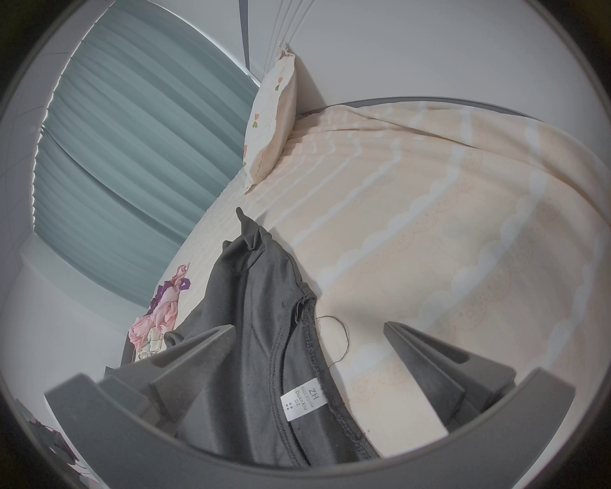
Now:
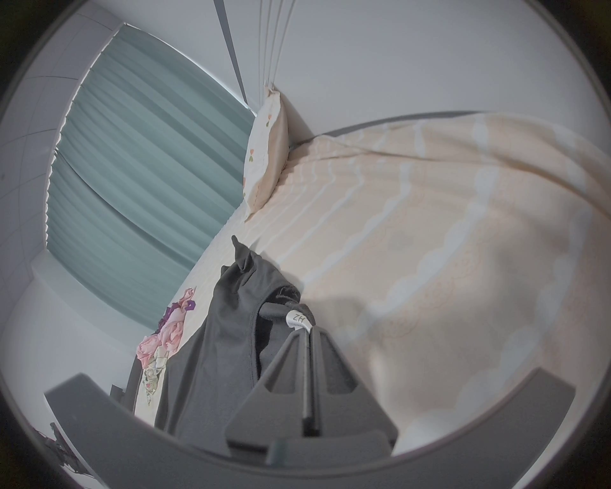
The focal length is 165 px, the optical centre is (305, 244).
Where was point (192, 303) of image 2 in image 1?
[186, 281]
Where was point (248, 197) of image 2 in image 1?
[250, 166]
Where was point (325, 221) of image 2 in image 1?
[355, 197]
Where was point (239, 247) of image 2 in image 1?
[245, 221]
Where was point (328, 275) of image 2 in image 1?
[369, 259]
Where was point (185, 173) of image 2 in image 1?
[177, 143]
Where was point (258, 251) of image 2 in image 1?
[267, 227]
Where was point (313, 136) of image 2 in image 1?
[325, 105]
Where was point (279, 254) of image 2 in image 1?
[297, 231]
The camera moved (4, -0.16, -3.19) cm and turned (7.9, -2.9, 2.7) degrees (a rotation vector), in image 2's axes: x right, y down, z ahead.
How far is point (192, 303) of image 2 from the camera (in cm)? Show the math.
In image 1: (186, 281)
Lens distortion: too large to triangulate
Estimated depth: about 51.1 cm
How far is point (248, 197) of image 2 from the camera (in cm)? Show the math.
In image 1: (250, 166)
Lens distortion: too large to triangulate
Estimated depth: about 51.1 cm
